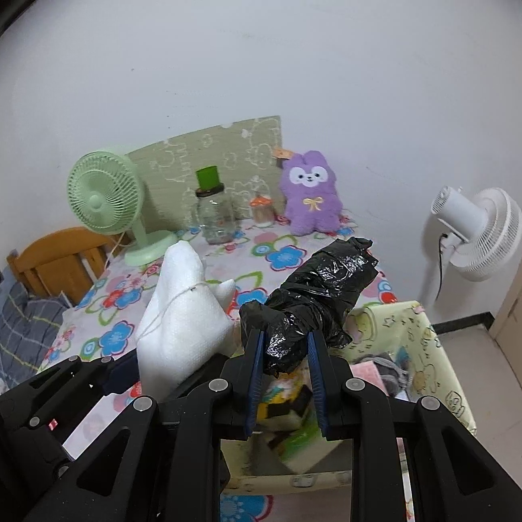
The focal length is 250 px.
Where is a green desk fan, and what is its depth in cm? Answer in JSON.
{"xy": [105, 191], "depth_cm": 41.5}
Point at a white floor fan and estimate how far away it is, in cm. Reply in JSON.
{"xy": [486, 225], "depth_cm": 49.2}
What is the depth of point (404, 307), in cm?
23.1
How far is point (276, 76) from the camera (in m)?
0.479
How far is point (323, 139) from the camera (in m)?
0.586
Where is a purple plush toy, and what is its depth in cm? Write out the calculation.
Pixel: (308, 180)
Edges: (286, 198), (335, 188)
Span in pixels = √((335 - 286)² + (198 - 188)²) = 50 px
Real span ≈ 12.1 cm
Depth = focal length · real span / span in pixels = 250 · 12.1 / 50 = 60.5 cm
